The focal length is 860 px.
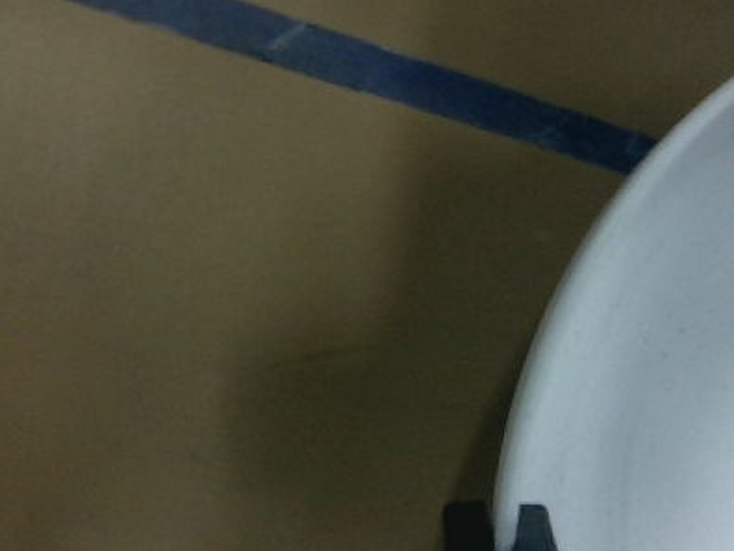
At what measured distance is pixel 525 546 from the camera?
0.457ft

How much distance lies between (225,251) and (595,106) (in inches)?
3.44

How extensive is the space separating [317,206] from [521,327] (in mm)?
57

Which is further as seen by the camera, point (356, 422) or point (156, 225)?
point (356, 422)

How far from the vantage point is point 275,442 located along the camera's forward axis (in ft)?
0.641

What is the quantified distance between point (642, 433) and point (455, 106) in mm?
95

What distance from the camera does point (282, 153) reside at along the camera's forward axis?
178mm

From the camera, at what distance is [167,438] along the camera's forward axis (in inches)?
7.48

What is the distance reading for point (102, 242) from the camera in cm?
17.6

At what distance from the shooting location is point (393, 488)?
0.205m

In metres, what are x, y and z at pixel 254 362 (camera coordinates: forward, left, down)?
(0.189, 0.024, 0.019)

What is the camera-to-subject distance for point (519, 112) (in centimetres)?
18.6

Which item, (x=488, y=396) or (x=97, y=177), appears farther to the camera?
(x=488, y=396)

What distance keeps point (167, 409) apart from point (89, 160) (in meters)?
0.055

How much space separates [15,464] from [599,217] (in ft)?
0.451

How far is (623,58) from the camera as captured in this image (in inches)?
7.37

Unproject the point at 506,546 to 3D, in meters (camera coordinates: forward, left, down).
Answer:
(0.142, -0.023, 0.045)

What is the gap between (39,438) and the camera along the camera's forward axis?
0.184m

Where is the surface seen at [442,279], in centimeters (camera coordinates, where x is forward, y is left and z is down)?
(19.3, -1.7, 0.1)

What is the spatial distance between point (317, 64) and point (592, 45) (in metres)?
0.061

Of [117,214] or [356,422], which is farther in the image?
[356,422]
